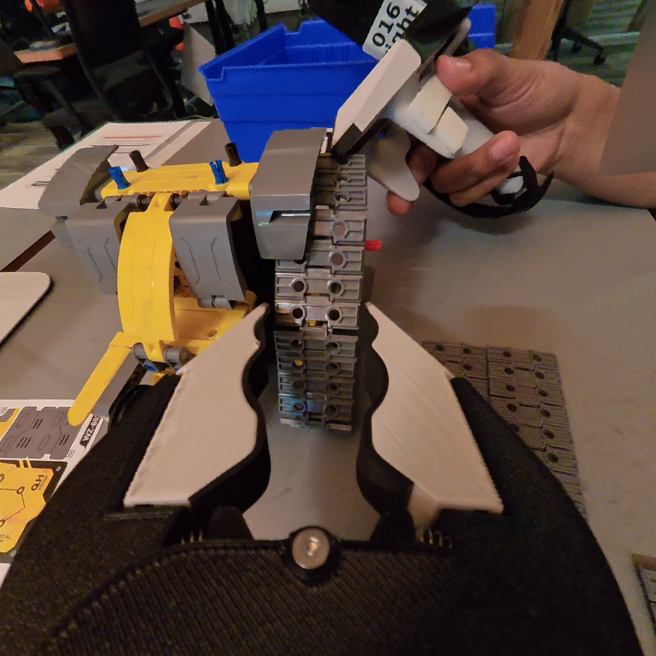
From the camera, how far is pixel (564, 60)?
It's about 281.3 centimeters away.

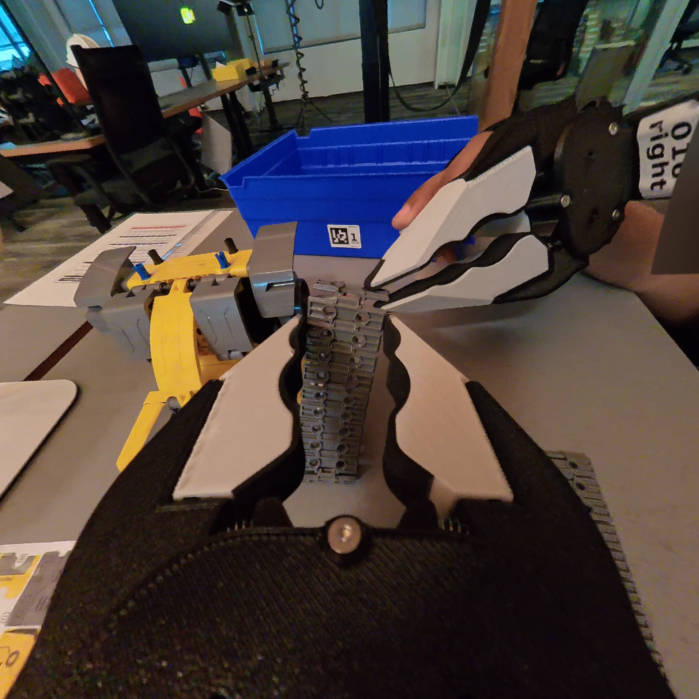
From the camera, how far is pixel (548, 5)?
It's about 233.5 centimeters away.

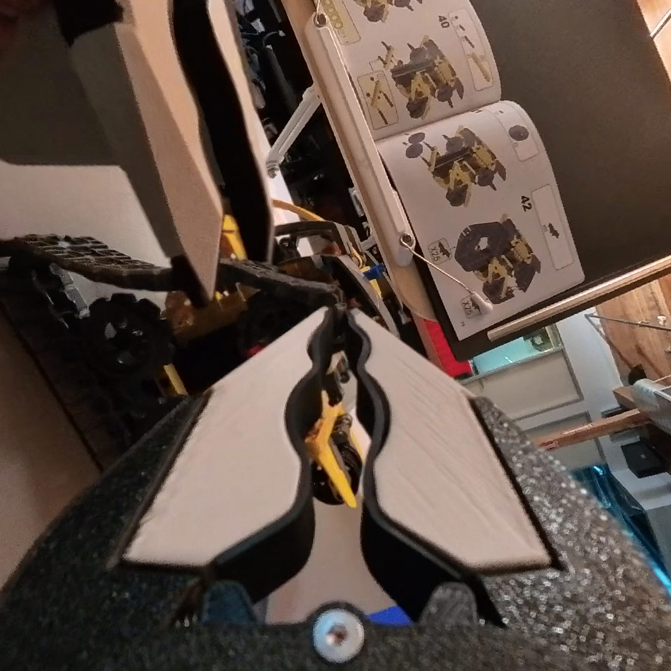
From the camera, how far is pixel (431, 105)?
It's about 38.0 centimeters away.

